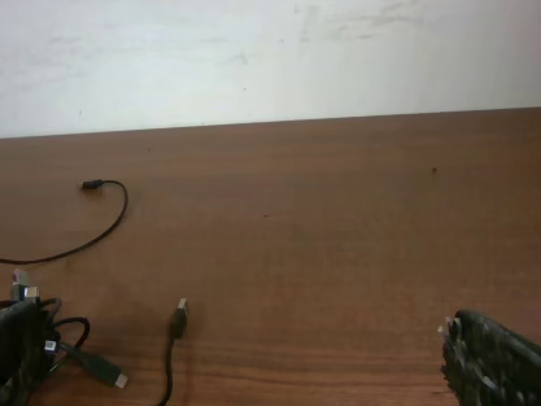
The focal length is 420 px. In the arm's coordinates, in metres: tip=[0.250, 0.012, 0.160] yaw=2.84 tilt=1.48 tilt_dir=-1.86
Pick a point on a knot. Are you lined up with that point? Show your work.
Knot: pixel (61, 324)
Going straight down, the gripper lands: below the picture
Gap right in the picture: about -0.171 m
Gap up in the picture: about 0.163 m
Picture right, in the arm's axes = (cos(yaw), sin(yaw)) = (cos(2.84), sin(2.84)) = (-0.955, 0.297)
Picture up, in the arm's axes = (-sin(yaw), cos(yaw)) = (-0.297, -0.955)
Move = gap right * picture right + gap up * picture up = -0.171 * (-0.955, 0.297) + 0.163 * (-0.297, -0.955) = (0.115, -0.206) m
Target = tip + move = (0.250, 0.012) + (0.115, -0.206) = (0.365, -0.194) m
Length of the move = sqrt(0.115^2 + (-0.206)^2) = 0.236 m
Lined up (within 0.02 m)? 0.236 >= 0.02, so no
